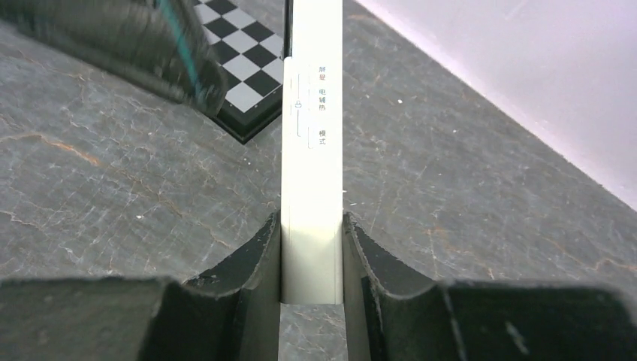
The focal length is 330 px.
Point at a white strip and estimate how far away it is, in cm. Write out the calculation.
Pixel: (312, 73)
Edge pixels: (282, 151), (342, 151)
Apparent size = 342 - 282 = 60 px
True size: about 2.4 cm
Distance = focal length * true size / apparent size = 330 * 2.4 / 60 = 13.2 cm
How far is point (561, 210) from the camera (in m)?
0.48
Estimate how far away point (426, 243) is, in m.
0.40
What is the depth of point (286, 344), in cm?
30.8
